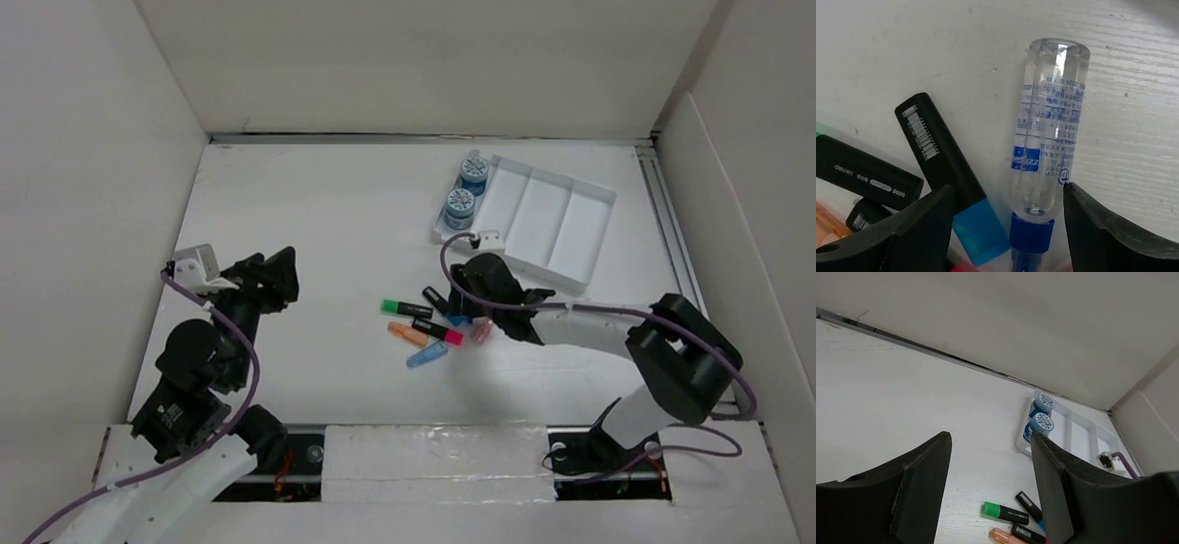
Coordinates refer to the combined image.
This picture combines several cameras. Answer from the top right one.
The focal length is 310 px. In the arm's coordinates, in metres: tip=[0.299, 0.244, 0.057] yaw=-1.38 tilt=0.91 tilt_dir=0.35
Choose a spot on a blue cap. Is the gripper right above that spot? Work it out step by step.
Blue cap: pixel (1031, 235)
Where the gripper would land: (1013, 187)
Gap right in the image ≈ 0.010 m
Gap up in the image ≈ -0.023 m
Image right, in the arm's axes = (cos(yaw), sin(yaw)) = (cos(-1.38), sin(-1.38)) = (0.190, -0.982)
Image up, in the arm's axes = (-sin(yaw), cos(yaw)) = (0.982, 0.190)
Move = gap right · image right + gap up · image up = 0.010 · (0.190, -0.982) + (-0.023) · (0.982, 0.190) = (-0.021, -0.014) m
Target = tip + move = (0.299, 0.244) + (-0.021, -0.014) = (0.278, 0.230) m
Distance to move = √((-0.021)² + (-0.014)²) = 0.025 m
Lined up (within 0.02 m)? 0.025 ≥ 0.02, so no
